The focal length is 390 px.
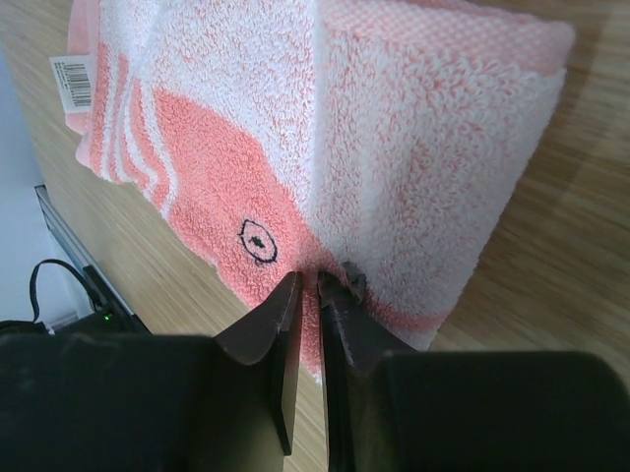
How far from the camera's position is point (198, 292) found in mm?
264

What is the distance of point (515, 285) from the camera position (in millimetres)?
101

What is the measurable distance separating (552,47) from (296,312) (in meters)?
0.092

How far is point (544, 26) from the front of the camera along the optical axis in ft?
0.242

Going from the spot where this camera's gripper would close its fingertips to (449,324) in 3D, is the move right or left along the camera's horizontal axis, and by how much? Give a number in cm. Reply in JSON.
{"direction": "right", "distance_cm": 4.5}

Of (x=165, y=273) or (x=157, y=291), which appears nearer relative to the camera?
(x=165, y=273)

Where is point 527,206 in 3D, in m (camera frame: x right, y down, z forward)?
(0.051, -0.007, 0.093)

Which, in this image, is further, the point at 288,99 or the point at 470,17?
the point at 288,99

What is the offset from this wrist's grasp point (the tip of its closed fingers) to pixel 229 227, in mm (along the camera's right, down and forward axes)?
(-33, -21, 11)

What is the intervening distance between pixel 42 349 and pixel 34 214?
734mm

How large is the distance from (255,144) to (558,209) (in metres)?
0.091

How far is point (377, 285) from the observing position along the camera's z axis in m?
0.111

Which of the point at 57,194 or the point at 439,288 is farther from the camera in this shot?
the point at 57,194

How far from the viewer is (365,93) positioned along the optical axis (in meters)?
0.095

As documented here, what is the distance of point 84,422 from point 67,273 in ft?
2.397

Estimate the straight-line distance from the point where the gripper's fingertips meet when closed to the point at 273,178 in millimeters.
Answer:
43

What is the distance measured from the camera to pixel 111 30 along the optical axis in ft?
0.576

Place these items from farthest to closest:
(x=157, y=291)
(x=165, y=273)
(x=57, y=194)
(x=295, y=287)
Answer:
(x=57, y=194) > (x=157, y=291) > (x=165, y=273) > (x=295, y=287)

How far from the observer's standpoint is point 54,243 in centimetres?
64.1

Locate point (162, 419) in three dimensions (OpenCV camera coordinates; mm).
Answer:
(-12, 15, 31)

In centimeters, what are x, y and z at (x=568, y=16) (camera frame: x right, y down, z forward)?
(4.9, -4.3, 7.5)

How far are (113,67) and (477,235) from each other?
0.182m

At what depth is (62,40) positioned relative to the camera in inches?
11.39

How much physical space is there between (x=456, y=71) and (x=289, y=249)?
8.1 cm

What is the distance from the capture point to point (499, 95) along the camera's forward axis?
7.6cm

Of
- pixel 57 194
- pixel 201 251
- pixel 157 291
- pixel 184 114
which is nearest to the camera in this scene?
pixel 184 114

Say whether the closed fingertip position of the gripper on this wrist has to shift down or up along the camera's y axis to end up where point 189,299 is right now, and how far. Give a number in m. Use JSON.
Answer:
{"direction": "down", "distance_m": 0.029}
